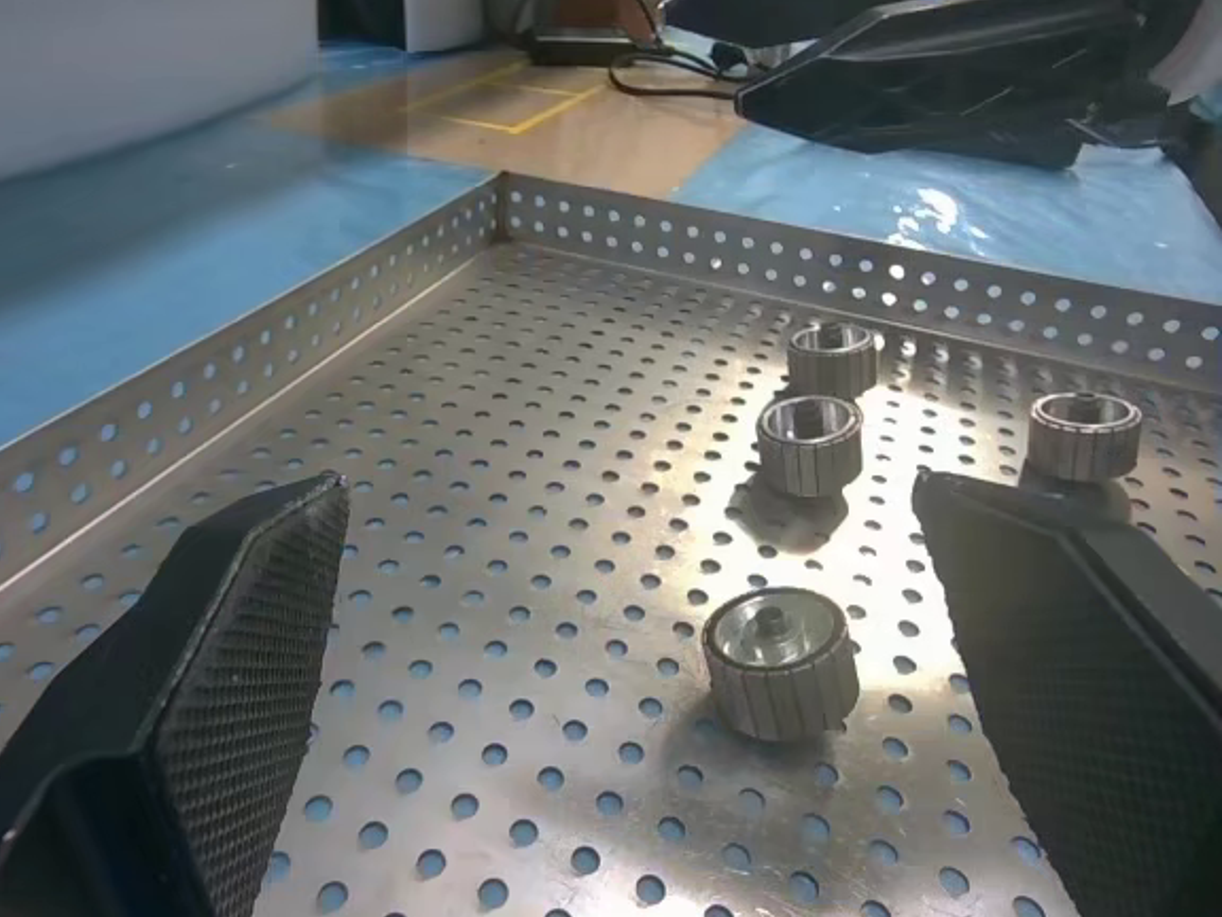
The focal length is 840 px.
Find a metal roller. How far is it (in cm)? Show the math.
Location: (777, 646)
Edge pixels: (765, 590), (797, 740)
Span in the image = sqrt((797 - 765)**2 + (740 - 590)**2) = 153 px
Real span ~ 3.7 cm
Distance = focal length * real span / span in the image = 840 * 3.7 / 153 = 20.3 cm
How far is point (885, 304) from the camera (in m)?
0.407
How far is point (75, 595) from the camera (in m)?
0.239
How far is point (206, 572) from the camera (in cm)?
7.4
